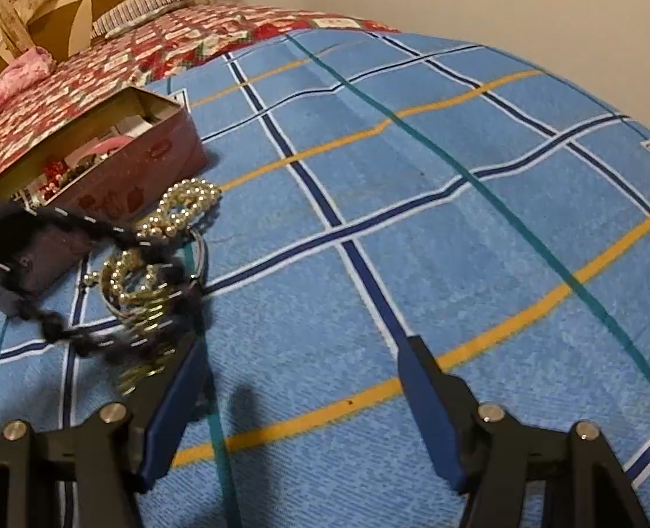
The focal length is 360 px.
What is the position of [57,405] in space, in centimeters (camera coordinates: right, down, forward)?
(-13.0, 7.2, 13.1)

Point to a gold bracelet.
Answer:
(131, 287)

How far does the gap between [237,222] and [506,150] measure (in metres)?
0.162

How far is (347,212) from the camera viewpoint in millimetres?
181

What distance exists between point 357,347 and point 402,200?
0.270 feet

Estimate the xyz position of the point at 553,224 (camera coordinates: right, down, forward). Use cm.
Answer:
(11.0, -1.7, 14.5)

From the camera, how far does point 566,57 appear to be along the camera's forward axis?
2.630 feet

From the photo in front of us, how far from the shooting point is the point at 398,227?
167mm

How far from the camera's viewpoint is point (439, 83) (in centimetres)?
24.3

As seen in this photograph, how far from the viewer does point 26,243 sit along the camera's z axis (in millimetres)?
103

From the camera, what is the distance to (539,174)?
166 millimetres

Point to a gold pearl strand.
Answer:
[185,205]

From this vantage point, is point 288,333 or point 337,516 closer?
point 337,516

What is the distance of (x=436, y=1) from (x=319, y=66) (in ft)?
4.203

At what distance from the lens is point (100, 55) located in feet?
3.282

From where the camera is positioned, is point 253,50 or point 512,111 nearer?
point 512,111

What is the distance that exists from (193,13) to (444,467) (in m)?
1.483

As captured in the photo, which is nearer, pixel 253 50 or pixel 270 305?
pixel 270 305

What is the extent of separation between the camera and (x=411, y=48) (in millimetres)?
292
